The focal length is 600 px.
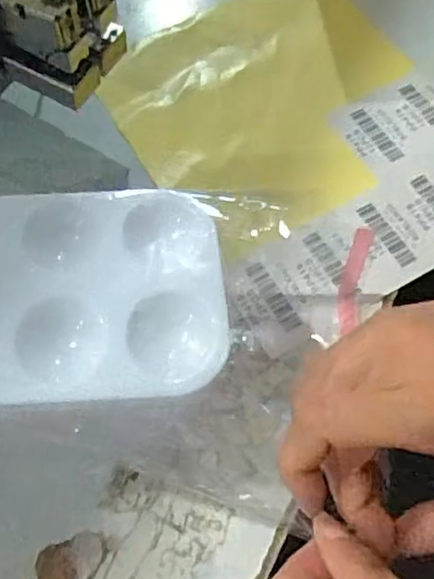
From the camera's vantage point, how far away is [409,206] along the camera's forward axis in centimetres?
37.4

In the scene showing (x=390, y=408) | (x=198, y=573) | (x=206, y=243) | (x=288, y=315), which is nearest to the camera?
(x=390, y=408)

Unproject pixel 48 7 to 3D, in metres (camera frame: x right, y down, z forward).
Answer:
(-0.081, -0.135, 0.270)

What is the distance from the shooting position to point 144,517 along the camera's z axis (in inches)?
11.79

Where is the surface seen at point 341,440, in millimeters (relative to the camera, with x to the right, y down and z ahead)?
(40, 49, 209)

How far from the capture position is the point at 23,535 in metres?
0.291

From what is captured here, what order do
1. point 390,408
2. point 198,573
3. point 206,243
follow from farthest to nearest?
point 198,573 → point 206,243 → point 390,408

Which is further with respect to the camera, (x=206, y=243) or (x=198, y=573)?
(x=198, y=573)

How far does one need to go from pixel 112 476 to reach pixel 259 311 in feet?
0.386

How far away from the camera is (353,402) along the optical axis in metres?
0.211

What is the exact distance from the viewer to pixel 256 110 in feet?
1.286

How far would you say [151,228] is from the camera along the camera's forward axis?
23.9cm

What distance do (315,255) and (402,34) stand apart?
23.4cm

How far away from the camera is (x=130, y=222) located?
239 millimetres

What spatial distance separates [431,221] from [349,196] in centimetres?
4.9

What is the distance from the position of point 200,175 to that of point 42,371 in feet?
0.657

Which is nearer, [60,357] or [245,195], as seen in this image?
[60,357]

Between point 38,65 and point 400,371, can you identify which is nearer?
point 400,371

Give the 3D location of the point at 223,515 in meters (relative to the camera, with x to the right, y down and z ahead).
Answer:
(0.002, 0.109, 0.302)

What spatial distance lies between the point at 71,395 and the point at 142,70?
273mm

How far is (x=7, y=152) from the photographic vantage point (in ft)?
1.225

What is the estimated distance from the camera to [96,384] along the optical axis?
0.211 meters

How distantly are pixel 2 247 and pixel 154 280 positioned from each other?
0.062m
